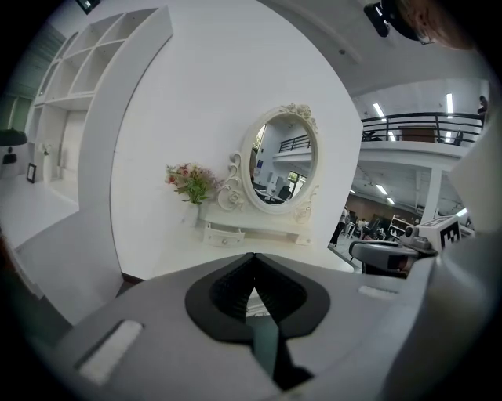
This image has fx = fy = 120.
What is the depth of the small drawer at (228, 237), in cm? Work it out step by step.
True span ≈ 17.4 cm
Edges: (204, 232), (243, 240)
Span in the image = √((243 − 204)² + (240 − 232)²) = 40 px
Distance from the camera = focal length × true span ÷ span in the image = 120 × 17.4 ÷ 40 = 52.2 cm
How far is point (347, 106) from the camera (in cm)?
74.7
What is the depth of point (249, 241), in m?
0.599
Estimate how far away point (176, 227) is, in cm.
55.2
